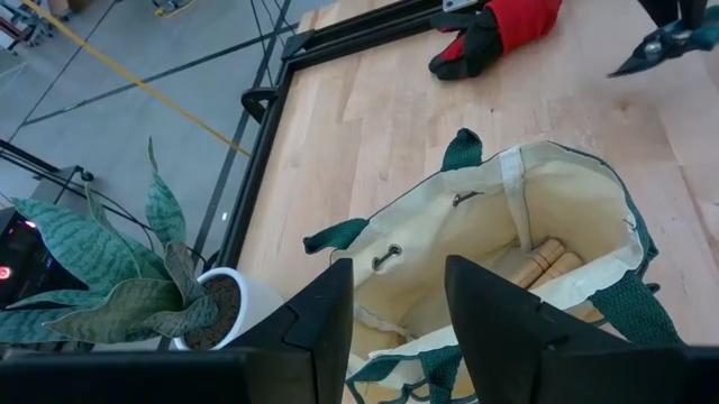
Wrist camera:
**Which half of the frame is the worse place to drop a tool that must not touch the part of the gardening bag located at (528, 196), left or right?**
right

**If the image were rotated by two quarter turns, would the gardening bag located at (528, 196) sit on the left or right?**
left

